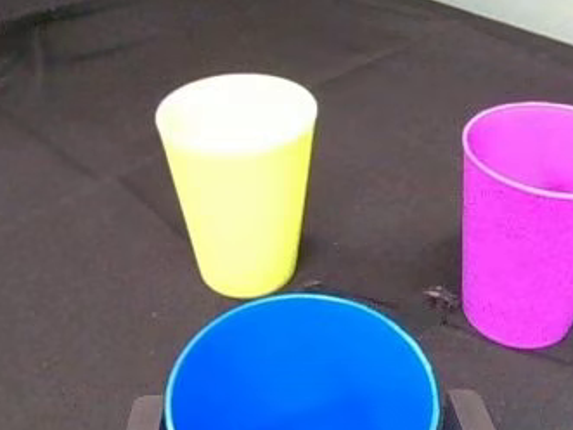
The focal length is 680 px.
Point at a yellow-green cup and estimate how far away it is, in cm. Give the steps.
Position in the image: (234, 130)
Opposite edges: (236, 75), (236, 297)
Span in the image = 297 − 75 = 222 px
True span ≈ 9.6 cm
Distance = focal length × true span / span in the image = 680 × 9.6 / 222 = 29.4 cm
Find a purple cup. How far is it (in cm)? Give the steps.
Position in the image: (558, 174)
Opposite edges: (558, 104), (558, 340)
Span in the image = 340 − 104 = 236 px
True span ≈ 9.3 cm
Distance = focal length × true span / span in the image = 680 × 9.3 / 236 = 26.8 cm
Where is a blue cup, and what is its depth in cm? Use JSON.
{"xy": [303, 408], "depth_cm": 20.4}
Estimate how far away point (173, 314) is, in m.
0.296
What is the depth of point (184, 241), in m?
0.335
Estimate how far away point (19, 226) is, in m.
0.352
